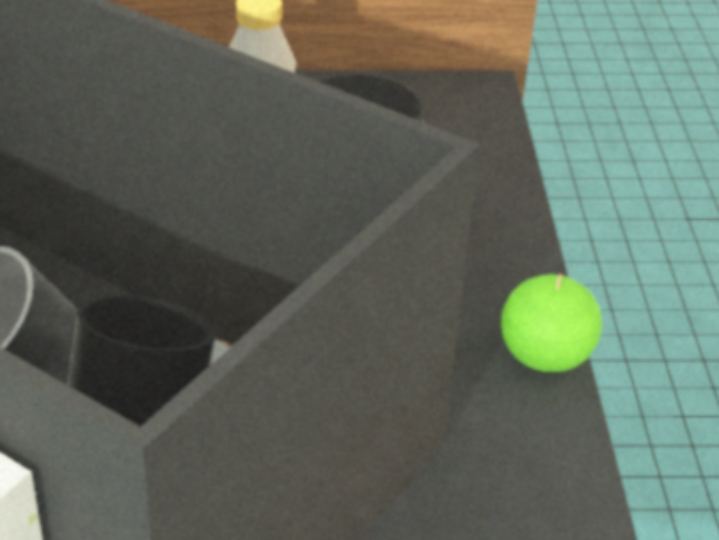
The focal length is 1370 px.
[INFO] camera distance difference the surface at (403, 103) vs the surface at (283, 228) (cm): 15.5
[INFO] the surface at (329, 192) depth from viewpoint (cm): 76.3
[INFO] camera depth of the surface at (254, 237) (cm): 81.9
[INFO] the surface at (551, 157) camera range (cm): 254.0
